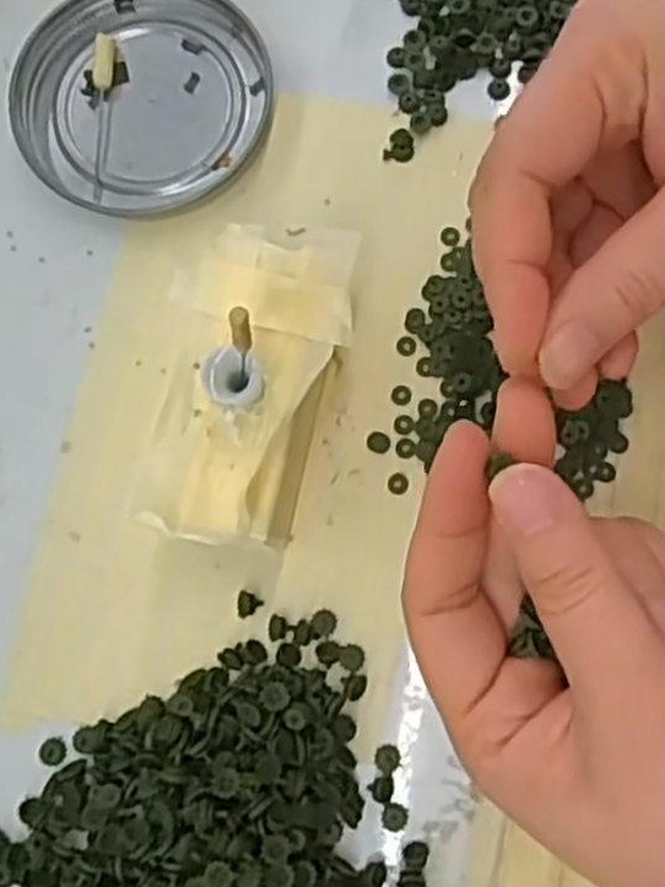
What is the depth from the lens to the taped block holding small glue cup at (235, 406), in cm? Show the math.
Opposite edges: (275, 234), (222, 544)
Real size parallel to the image plane ≈ 8.7 cm
Size in pixels = √((275 − 222)² + (544 − 234)²) = 314 px
Focal length ≈ 910 px
Distance = focal length × real size ÷ size in pixels = 910 × 8.7 ÷ 314 = 25.2 cm
